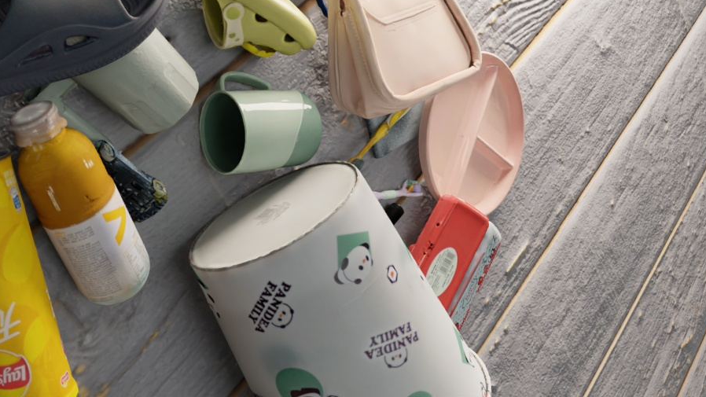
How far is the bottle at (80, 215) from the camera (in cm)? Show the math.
Edges: (28, 104), (126, 300)
True span ≈ 18.4 cm
Span in pixels = √((126 - 28)² + (300 - 104)²) = 219 px
Focal length ≈ 720 px
Depth = focal length × true span / span in pixels = 720 × 18.4 / 219 = 60.5 cm
